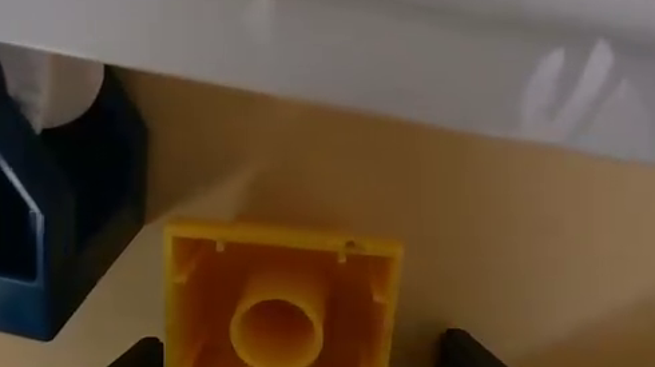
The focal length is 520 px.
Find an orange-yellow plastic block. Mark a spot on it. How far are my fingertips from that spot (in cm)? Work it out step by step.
Where the fingertips would meet: at (302, 363), depth: about 9.5 cm
Orange-yellow plastic block: at (281, 312), depth: about 8.1 cm
Forward = object depth - fingertip depth = 8.1 - 9.5 = -1.4 cm
Right of the fingertips: about -0.3 cm
Down from the fingertips: about -1.3 cm
Total distance = sqrt(forward^2 + right^2 + down^2) = sqrt((-1.4)^2 + (-0.3)^2 + (-1.3)^2) = 1.9 cm
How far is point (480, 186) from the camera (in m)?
0.086
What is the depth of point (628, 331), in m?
0.091
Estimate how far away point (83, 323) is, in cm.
10.1
